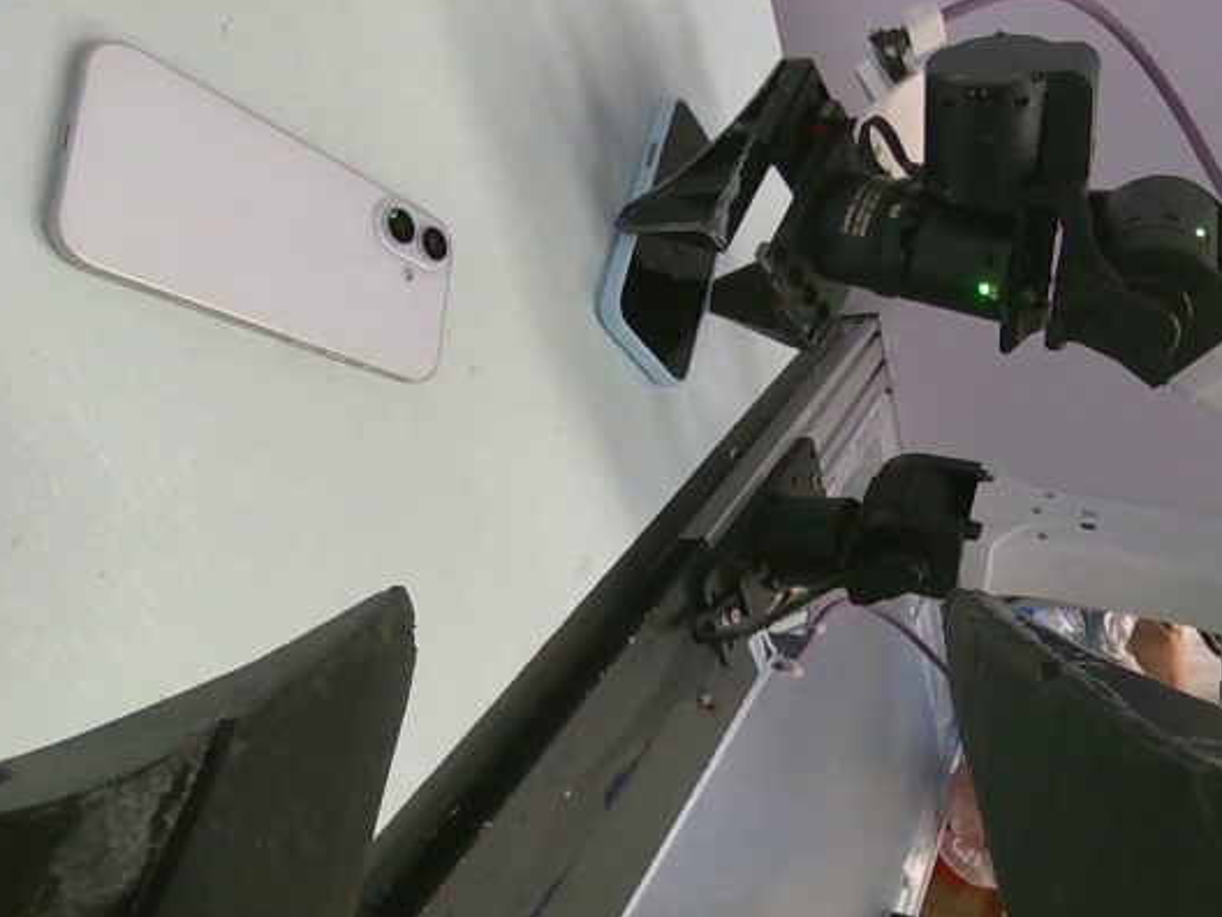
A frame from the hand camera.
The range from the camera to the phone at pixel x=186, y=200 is 11.4 inches.
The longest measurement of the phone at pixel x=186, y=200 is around 5.6 inches.
